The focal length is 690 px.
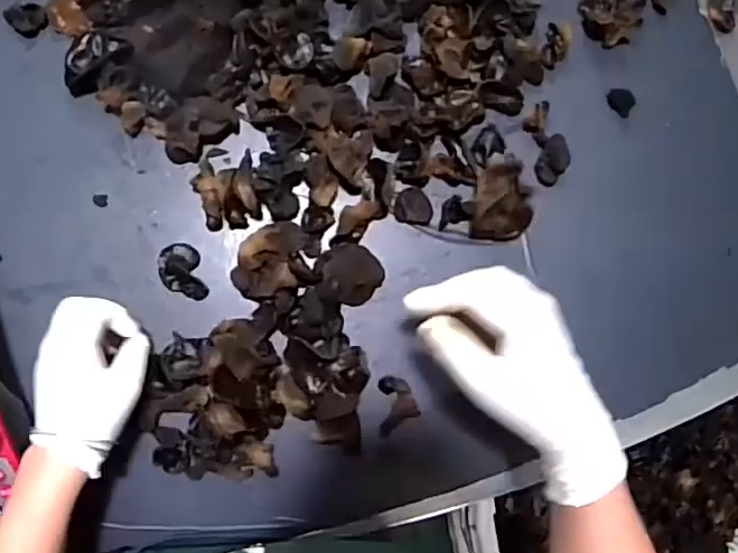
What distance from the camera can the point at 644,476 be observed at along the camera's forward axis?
0.885 metres

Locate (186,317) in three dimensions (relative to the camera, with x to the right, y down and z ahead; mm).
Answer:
(-134, 32, 501)

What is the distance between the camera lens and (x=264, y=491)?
0.506 m

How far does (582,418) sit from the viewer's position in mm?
395

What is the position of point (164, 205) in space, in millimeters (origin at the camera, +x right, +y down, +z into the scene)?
(-157, -54, 513)

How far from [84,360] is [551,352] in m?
0.297

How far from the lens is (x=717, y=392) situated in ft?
1.763

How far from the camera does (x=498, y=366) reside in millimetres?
390

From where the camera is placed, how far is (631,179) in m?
0.548

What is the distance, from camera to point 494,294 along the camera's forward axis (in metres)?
0.407

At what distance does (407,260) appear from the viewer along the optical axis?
1.718 feet

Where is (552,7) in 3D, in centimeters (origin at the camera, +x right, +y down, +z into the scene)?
(16.6, -21.7, 54.3)

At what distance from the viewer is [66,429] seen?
1.346 feet
